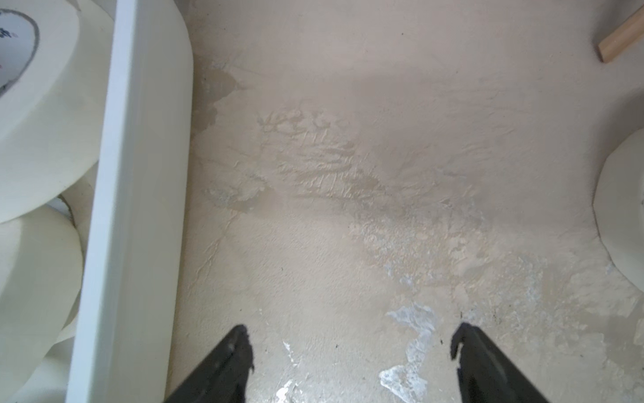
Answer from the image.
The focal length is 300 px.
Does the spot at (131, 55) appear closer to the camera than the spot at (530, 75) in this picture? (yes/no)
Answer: Yes
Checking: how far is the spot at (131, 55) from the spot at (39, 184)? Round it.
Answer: 3 in
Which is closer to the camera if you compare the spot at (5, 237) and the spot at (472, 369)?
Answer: The spot at (472, 369)
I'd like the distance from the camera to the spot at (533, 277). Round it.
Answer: 8 in
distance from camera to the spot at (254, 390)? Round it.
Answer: 9 in
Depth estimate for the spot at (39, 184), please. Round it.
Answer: 6 in
